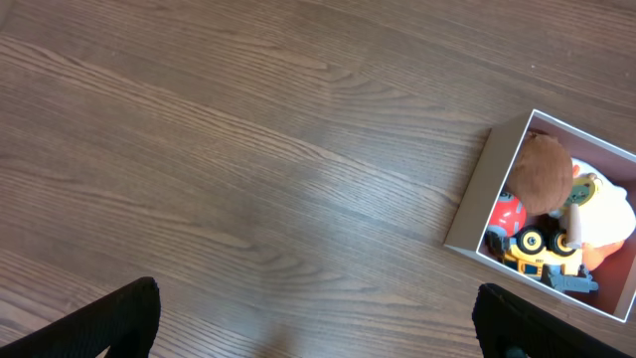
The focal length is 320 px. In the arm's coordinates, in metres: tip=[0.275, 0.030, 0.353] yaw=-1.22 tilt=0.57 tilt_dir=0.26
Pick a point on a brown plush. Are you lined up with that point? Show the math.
Brown plush: at (540, 178)
Where the gripper would land: (303, 232)
Offset right in the image ≈ 0.287 m
Offset up in the image ≈ 0.071 m
Image right, in the arm's axes = (cos(yaw), sin(yaw)) = (cos(-1.22), sin(-1.22)) = (0.344, -0.939)
Image up, in the arm's axes = (-sin(yaw), cos(yaw)) = (0.939, 0.344)
Move = offset right × image right + offset up × image up = 0.287 × (0.344, -0.939) + 0.071 × (0.939, 0.344) = (0.165, -0.245) m
Target = tip + move = (0.275, 0.030) + (0.165, -0.245) = (0.440, -0.215) m
Length of the move = √(0.165² + (-0.245)²) = 0.295 m
Lined up (within 0.02 m)? 0.295 ≥ 0.02, so no
